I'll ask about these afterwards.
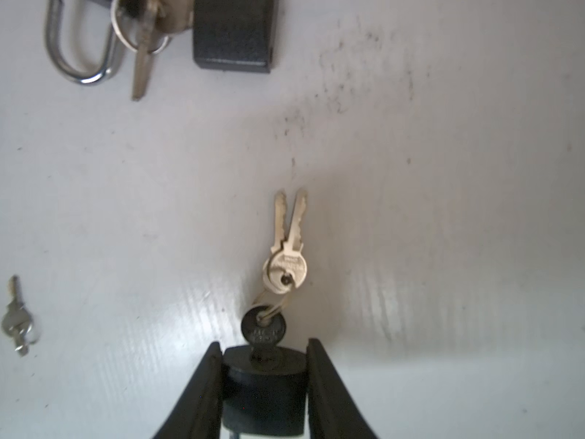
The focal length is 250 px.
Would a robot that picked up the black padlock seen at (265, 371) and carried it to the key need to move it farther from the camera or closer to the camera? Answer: farther
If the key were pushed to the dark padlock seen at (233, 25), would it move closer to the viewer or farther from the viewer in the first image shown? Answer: closer
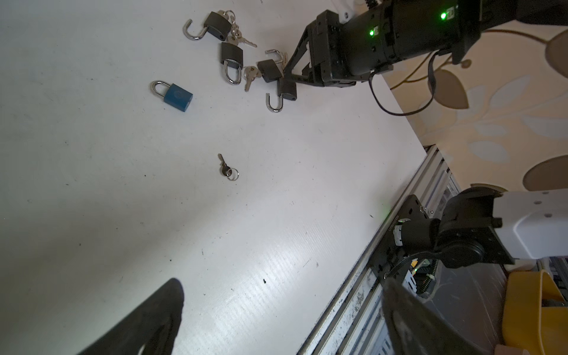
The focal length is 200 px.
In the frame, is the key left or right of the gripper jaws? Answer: left
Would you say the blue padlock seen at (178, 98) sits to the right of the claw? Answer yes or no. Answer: no
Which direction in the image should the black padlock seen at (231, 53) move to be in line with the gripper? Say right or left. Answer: right
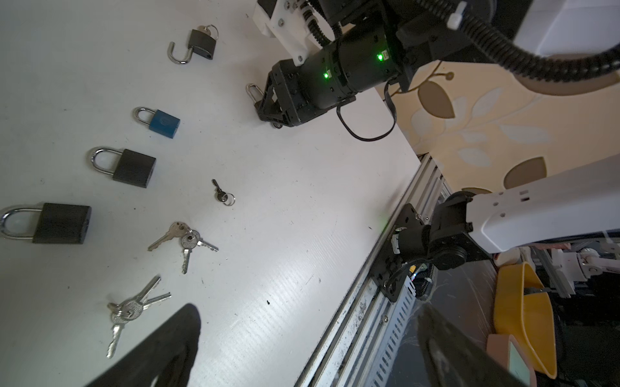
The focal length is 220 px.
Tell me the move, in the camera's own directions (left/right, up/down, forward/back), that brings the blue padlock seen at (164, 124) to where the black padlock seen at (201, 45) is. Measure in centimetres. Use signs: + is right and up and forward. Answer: [1.7, 11.8, 5.0]
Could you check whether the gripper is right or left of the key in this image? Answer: right
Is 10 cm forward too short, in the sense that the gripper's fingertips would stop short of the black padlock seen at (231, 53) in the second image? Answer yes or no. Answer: yes
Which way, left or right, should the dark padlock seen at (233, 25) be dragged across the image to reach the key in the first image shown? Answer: left
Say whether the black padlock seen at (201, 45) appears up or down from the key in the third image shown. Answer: up
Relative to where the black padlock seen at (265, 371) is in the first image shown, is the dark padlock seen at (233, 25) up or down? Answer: up
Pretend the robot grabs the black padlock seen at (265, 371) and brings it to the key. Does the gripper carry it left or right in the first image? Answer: left
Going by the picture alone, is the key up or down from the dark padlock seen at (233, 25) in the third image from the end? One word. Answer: down
